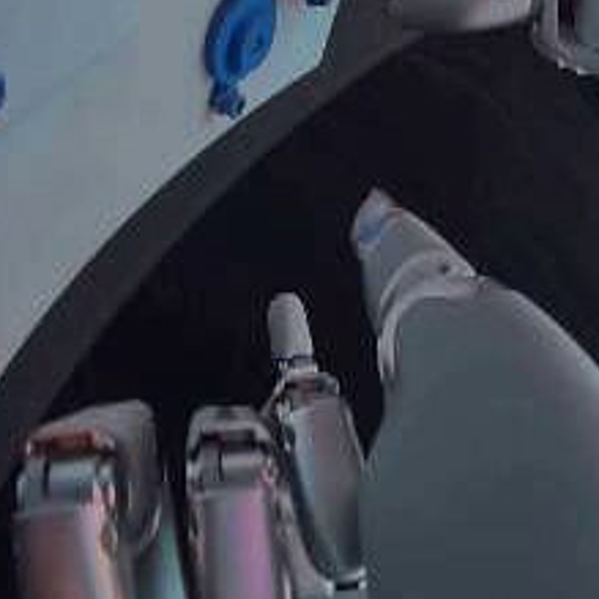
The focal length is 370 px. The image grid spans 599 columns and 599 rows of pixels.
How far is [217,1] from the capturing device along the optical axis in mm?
204

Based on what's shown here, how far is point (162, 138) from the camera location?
0.791ft

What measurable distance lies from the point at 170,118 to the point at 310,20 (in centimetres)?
15.6

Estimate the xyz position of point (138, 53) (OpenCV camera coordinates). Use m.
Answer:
(-0.089, -0.104, 0.178)

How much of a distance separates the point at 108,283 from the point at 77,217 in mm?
81

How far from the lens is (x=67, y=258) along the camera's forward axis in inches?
8.37

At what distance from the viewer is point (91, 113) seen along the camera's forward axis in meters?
0.174

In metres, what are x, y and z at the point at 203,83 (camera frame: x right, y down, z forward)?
(-0.069, -0.119, 0.244)

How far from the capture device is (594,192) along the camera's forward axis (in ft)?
4.127

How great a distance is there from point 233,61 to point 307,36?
12.7cm

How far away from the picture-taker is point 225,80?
0.242 m

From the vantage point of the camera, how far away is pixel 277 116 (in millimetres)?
391

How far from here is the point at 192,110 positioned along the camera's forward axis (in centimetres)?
25.2

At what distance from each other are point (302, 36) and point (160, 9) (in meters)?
0.176

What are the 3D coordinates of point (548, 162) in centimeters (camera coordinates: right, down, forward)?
(94.7, -47.5, 121.1)

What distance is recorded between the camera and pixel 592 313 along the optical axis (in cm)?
95.9
